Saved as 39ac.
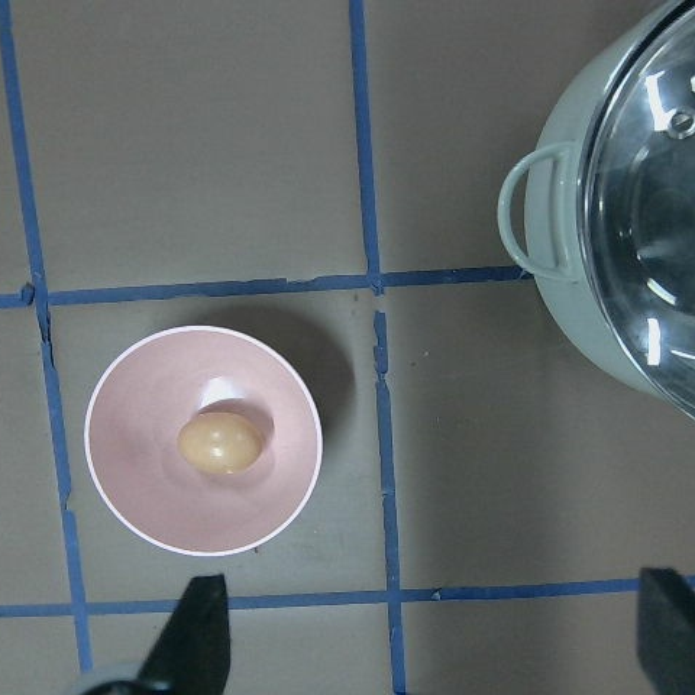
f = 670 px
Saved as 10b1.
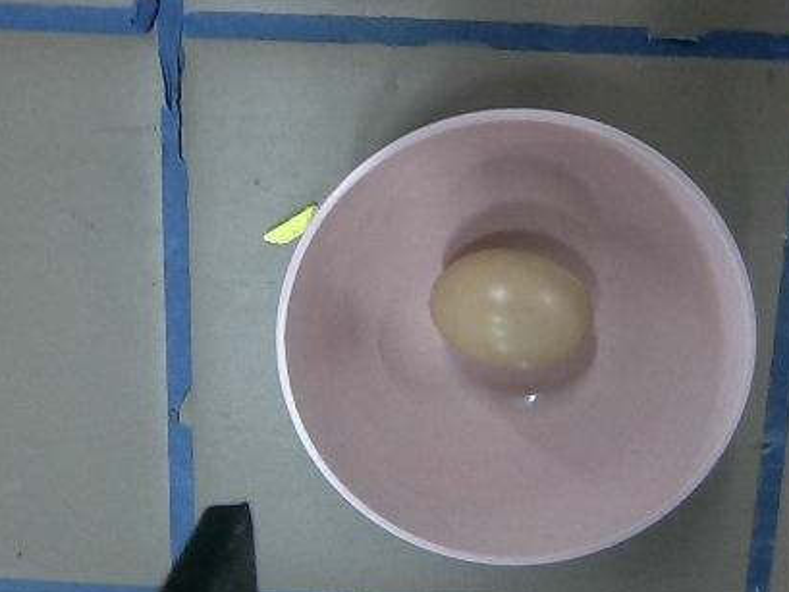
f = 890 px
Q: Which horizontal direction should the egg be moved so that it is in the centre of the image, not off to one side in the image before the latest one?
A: Right
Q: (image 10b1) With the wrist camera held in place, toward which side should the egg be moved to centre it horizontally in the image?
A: Left
